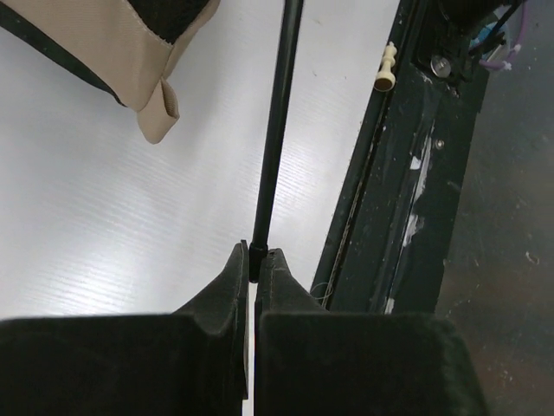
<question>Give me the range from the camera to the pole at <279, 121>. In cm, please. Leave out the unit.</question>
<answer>11.2</answer>
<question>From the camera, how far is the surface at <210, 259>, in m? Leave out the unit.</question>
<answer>0.298</answer>
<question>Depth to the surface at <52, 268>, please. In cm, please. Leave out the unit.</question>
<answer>25.7</answer>
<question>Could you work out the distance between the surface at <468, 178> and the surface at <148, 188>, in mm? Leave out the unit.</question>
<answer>364</answer>
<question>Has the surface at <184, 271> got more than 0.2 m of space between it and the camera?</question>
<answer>yes</answer>
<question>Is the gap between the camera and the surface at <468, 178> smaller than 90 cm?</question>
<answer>yes</answer>
